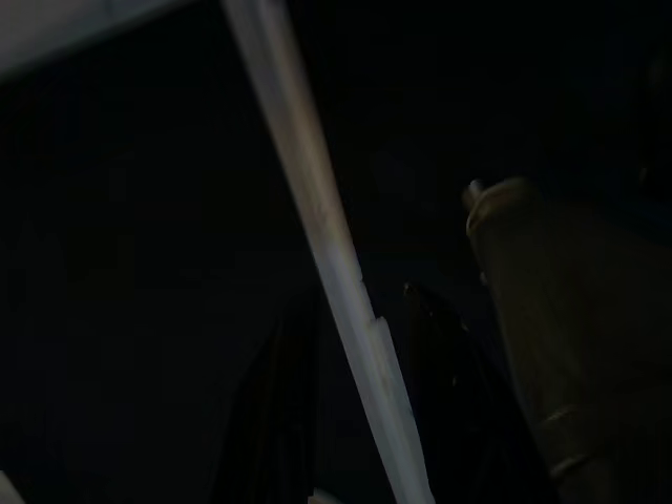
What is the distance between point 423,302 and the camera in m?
0.095
